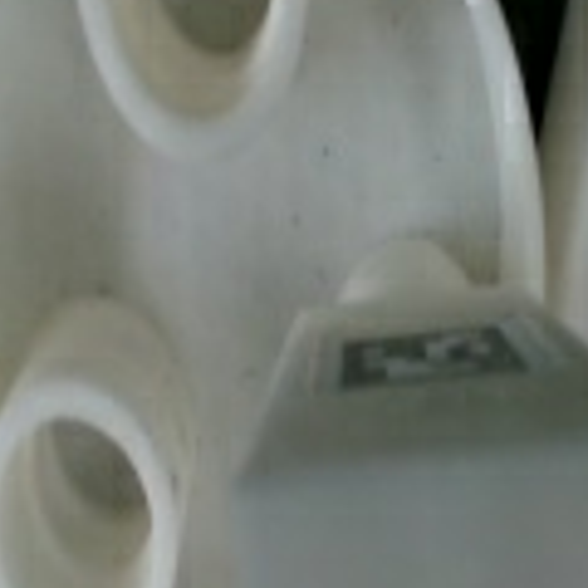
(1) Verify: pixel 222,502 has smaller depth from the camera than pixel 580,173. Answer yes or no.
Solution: No
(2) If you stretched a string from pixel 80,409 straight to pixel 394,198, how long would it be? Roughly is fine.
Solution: 6 centimeters
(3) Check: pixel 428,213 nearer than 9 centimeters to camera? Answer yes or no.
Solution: No
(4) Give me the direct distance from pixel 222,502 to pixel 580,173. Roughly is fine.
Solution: 8 centimeters
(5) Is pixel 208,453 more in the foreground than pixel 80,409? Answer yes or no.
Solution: No
